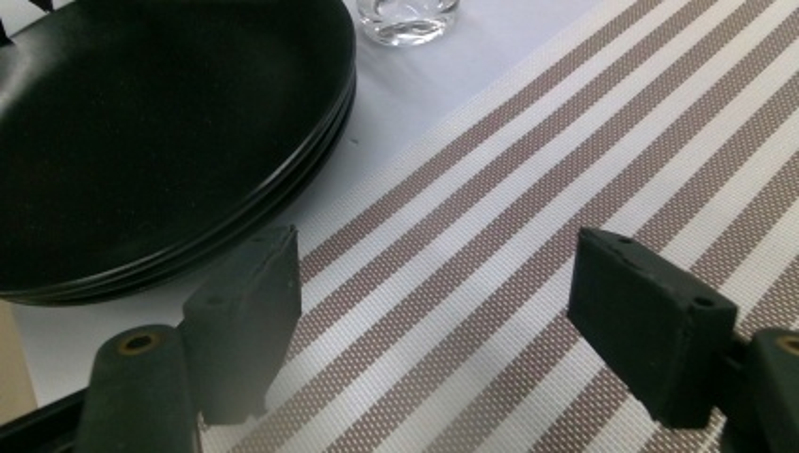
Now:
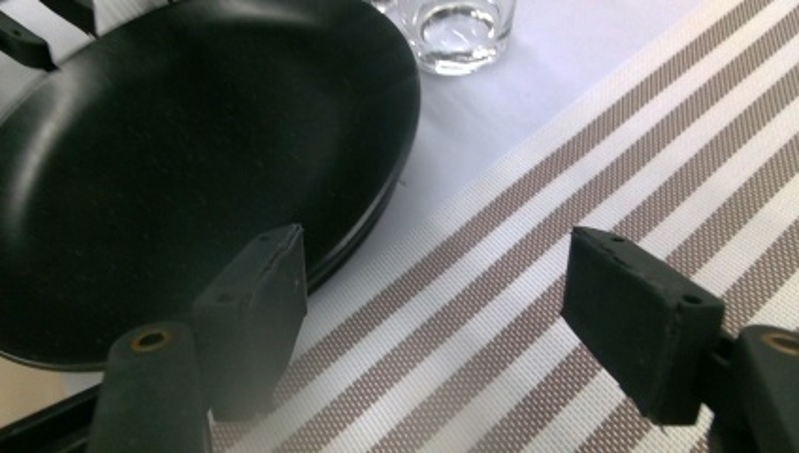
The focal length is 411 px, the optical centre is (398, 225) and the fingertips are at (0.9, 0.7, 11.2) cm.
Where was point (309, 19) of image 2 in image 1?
out of view
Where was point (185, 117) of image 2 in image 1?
[141, 86]
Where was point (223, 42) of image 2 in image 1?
[177, 18]
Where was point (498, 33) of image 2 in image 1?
[446, 5]
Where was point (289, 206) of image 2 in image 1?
[235, 155]
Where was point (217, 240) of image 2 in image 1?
[165, 188]
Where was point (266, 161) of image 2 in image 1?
[215, 118]
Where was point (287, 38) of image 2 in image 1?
[239, 14]
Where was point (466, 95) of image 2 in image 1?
[416, 62]
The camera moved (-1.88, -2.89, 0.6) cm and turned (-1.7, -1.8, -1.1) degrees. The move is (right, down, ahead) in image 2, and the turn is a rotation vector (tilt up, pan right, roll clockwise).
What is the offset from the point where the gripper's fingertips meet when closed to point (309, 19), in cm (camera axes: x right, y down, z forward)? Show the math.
Match in image 1: out of view, so can't triangulate
Estimated depth ≈ 23.1 cm
Right of the camera = (x − centre x) × depth / focal length = (309 − 398) × 23.1 / 411 = -5.0 cm
Down from the camera = (y − centre y) × depth / focal length = (19 − 225) × 23.1 / 411 = -11.6 cm
From the fingertips = (right, down, depth) − fingertips = (-5.0, -11.6, 23.1) − (0.9, 0.7, 11.2) = (-5.9, -12.3, 11.9) cm
Between the fingers? no
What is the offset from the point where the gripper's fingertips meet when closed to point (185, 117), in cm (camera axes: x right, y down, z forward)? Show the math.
Match in image 1: (141, 86)
Lens distortion: small
Corrected for the turn = (141, 86) rotated by (1.7, 1.8, 1.1) degrees = (159, 70)
Parallax in y = 70 − 117 = -47 px
Pixels from centre = 70 − 225 = -155 px
Depth = (focal length × move down − pixels from centre × move ahead) / parallax = (411 × (-2.89) − (-155) × 0.6) / (-47) = (-1187.79 − (-93)) / (-47) = -1094.79 / (-47) = 23.3 cm
Right of the camera = (x − centre x) × depth / focal length = (185 − 398) × 23.3 / 411 = -12.1 cm
Down from the camera = (y − centre y) × depth / focal length = (117 − 225) × 23.3 / 411 = -6.1 cm
From the fingertips = (right, down, depth) − fingertips = (-12.1, -6.1, 23.3) − (0.9, 0.7, 11.2) = (-13.0, -6.8, 12.1) cm
Between the fingers? no
